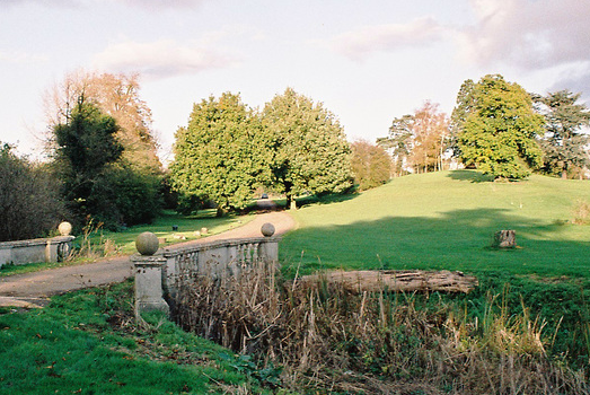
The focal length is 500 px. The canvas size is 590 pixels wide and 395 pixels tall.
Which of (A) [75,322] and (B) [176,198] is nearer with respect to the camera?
(A) [75,322]

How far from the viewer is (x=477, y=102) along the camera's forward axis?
49625 mm

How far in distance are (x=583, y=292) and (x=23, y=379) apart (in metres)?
10.1

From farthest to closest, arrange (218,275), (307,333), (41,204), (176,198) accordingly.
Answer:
(176,198) > (41,204) > (218,275) > (307,333)

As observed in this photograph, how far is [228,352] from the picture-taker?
730 centimetres

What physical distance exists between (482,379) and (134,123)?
146ft

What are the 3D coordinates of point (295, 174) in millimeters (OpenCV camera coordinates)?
(-114, -1972, 42059)

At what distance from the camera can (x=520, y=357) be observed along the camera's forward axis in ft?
26.3

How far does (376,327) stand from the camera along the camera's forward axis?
9051 mm

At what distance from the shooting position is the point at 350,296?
34.5ft

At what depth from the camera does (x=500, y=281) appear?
38.0ft

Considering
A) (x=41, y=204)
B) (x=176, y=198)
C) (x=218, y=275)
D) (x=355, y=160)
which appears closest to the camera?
(x=218, y=275)

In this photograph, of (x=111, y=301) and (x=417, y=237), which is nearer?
(x=111, y=301)

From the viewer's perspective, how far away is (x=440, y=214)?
102 feet

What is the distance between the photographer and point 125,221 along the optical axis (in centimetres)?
3318

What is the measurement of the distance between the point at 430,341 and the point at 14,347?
21.4 feet

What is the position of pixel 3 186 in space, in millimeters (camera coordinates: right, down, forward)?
(-9295, -335, 14853)

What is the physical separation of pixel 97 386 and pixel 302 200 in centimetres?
4631

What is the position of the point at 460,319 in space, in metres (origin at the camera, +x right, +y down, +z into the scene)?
(3.04, 2.27, 9.80)

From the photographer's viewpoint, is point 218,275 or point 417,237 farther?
point 417,237

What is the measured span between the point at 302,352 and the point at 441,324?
353cm

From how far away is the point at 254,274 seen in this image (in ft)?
33.4

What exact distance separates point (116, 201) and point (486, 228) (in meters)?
20.7
